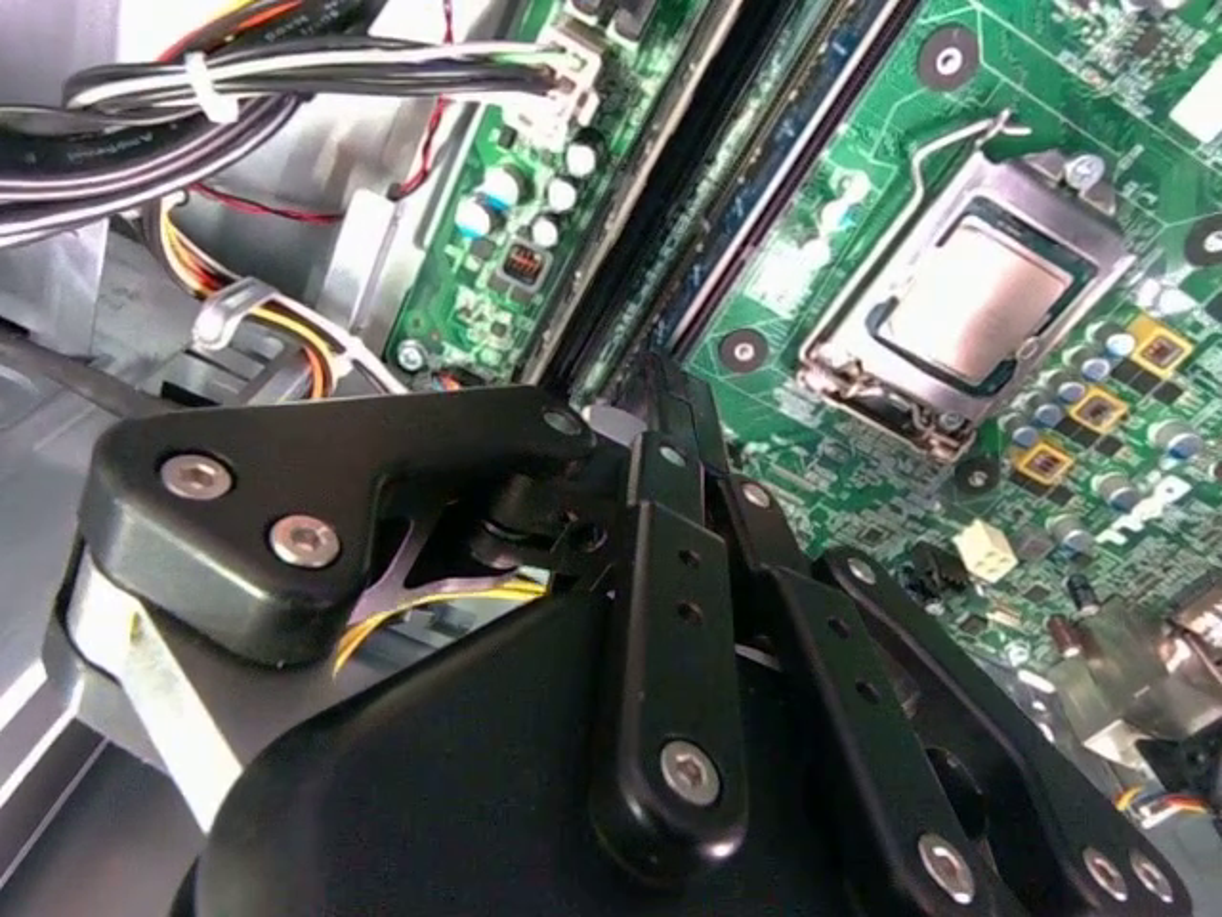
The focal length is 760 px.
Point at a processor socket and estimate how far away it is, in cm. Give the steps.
Position in the image: (948, 316)
Edges: (860, 415), (1064, 190)
Span in pixels = sqrt((1064 - 860)**2 + (415 - 190)**2) = 304 px
Actual span ~ 6.6 cm
Distance = focal length * actual span / span in pixels = 760 * 6.6 / 304 = 16.5 cm
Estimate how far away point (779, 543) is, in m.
0.119
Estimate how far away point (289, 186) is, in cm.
19.1
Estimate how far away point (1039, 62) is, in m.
0.150
